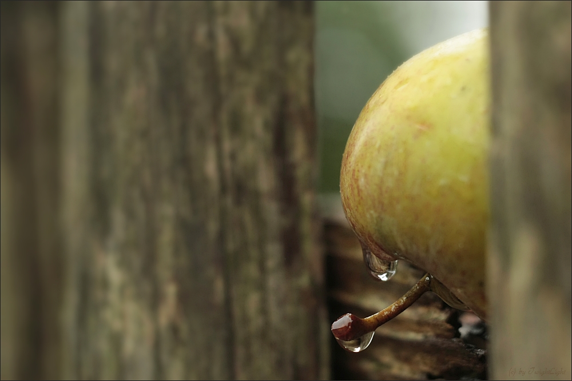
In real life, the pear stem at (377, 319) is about 2.2 centimeters long.
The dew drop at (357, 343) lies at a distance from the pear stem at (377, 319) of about 1.0 centimeters.
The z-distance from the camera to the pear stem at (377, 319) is 14.8 centimeters.
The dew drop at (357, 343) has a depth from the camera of 15.4 centimeters.
